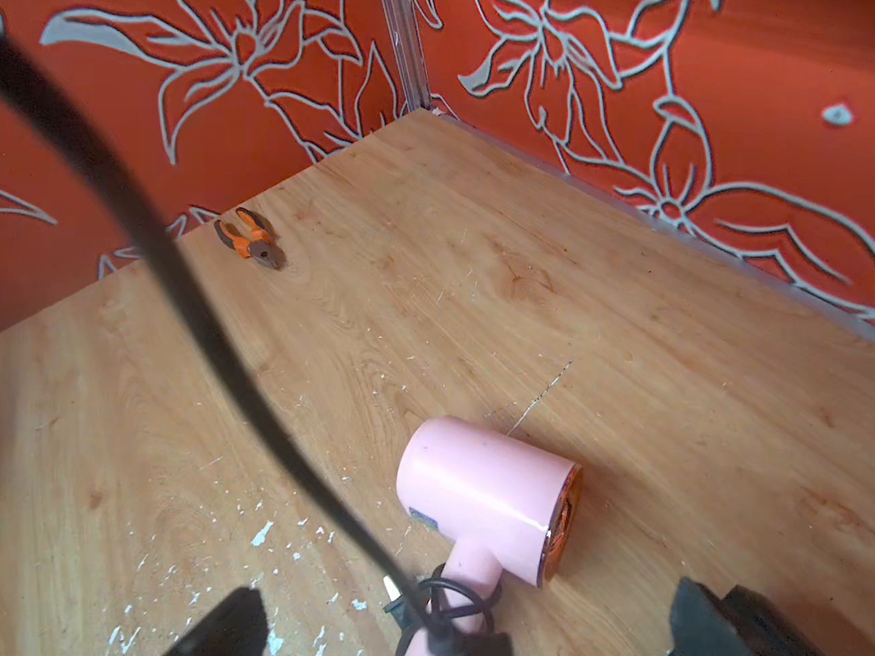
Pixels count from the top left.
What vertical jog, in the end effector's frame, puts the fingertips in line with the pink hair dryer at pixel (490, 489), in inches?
Go 4.3in down.
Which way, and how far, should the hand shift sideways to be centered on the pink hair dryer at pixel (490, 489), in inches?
0.4in right or so.
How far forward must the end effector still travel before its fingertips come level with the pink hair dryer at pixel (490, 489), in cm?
Roughly 15.4cm.
